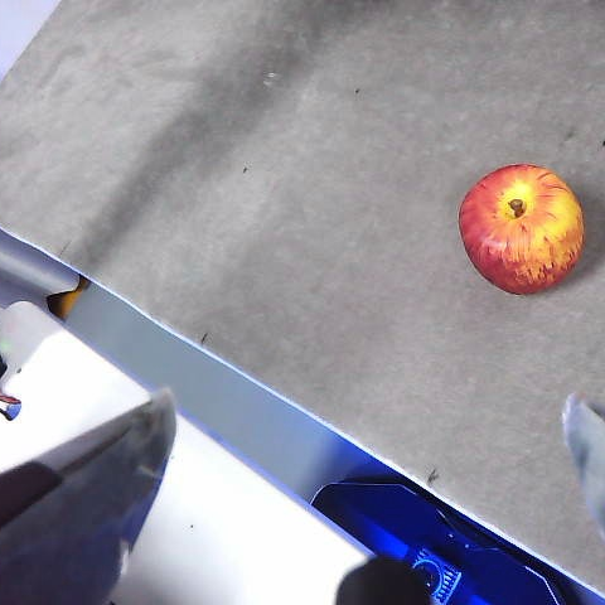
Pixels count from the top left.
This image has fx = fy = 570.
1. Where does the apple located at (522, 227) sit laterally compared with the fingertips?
82 mm right
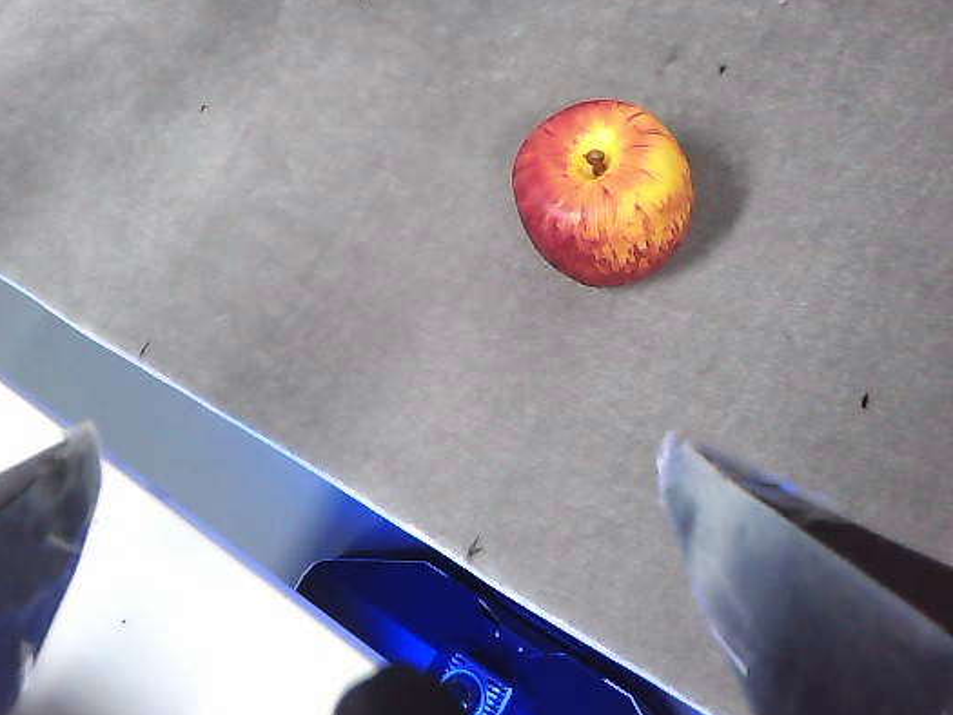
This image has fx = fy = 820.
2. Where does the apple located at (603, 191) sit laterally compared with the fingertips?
83 mm right
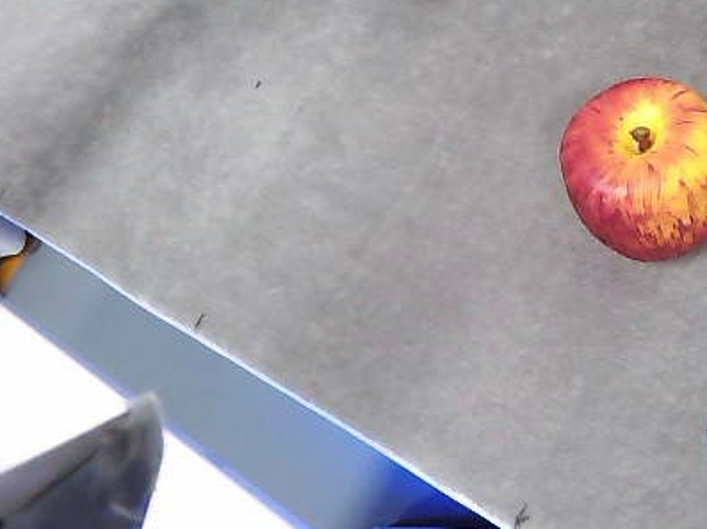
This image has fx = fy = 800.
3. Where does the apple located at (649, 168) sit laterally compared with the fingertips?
81 mm right
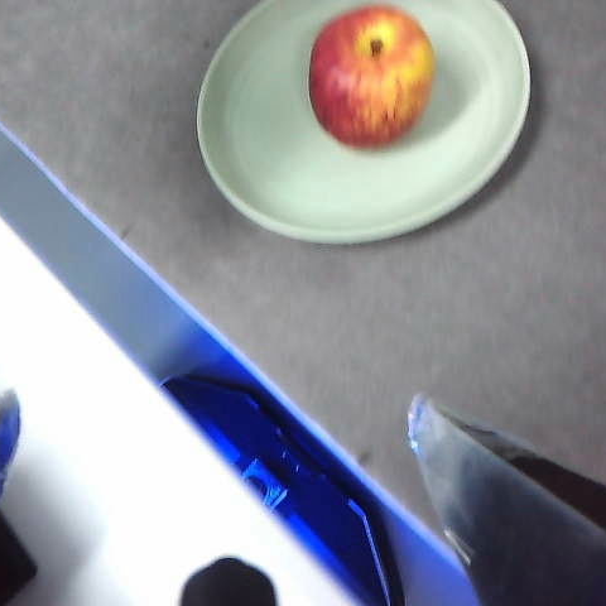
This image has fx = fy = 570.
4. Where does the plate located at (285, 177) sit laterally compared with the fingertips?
44 mm right
